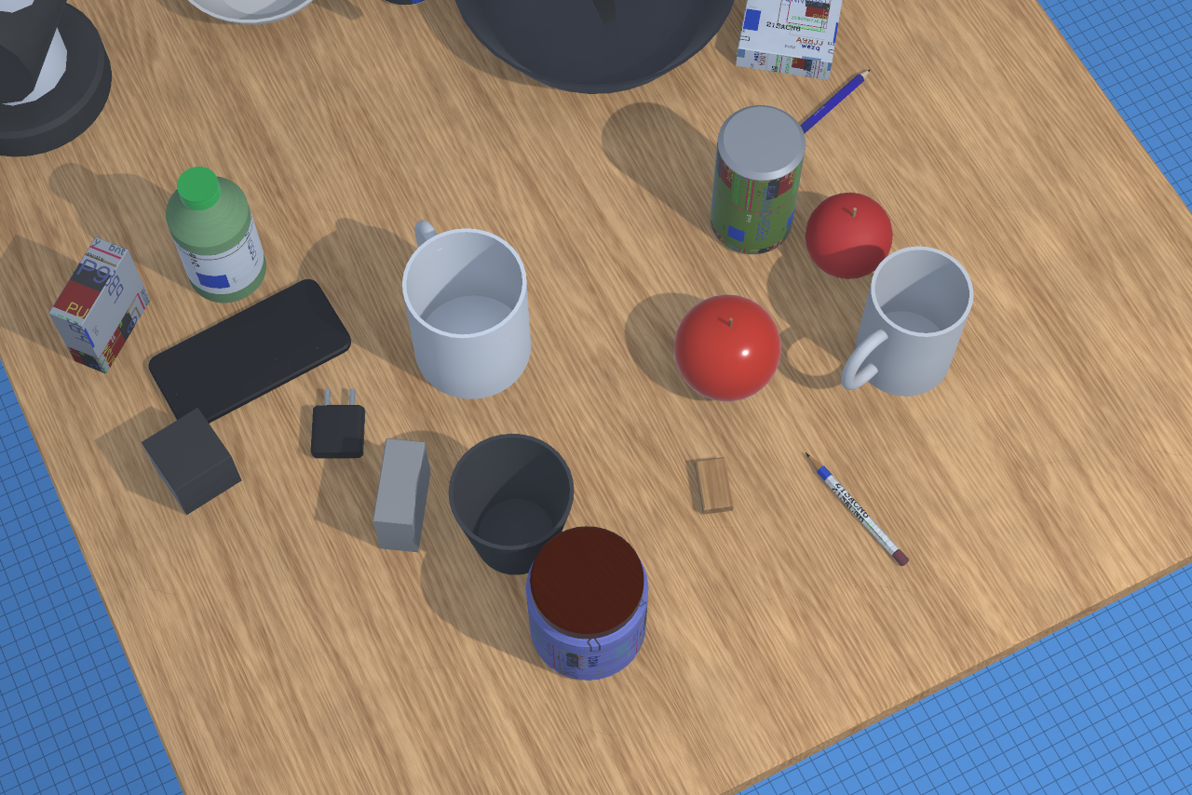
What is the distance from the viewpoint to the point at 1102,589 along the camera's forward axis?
1.470 meters

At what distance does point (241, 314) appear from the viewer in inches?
61.36

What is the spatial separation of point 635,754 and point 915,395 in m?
0.356

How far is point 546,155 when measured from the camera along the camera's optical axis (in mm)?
1628

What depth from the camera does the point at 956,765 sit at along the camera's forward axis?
2081 mm

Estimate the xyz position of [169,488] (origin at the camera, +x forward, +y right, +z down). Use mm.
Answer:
(1498, -320, 68)

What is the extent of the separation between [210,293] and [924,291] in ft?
1.815

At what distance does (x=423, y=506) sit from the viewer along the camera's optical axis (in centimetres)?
148.6

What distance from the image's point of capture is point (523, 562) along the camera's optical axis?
1437 millimetres

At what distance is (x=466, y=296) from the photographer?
156.9cm

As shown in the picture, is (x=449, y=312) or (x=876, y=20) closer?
(x=449, y=312)

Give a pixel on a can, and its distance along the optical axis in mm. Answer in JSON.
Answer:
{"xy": [756, 179], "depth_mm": 1481}

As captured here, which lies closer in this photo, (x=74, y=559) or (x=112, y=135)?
(x=112, y=135)

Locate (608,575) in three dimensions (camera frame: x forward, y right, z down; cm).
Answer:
(136.5, 0.9, 12.2)

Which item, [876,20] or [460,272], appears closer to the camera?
[460,272]

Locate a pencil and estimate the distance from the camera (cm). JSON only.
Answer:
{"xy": [860, 512], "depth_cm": 148.8}

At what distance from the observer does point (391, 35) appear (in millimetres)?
1678

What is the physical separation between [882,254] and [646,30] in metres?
0.298

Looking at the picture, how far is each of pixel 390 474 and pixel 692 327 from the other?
0.249m
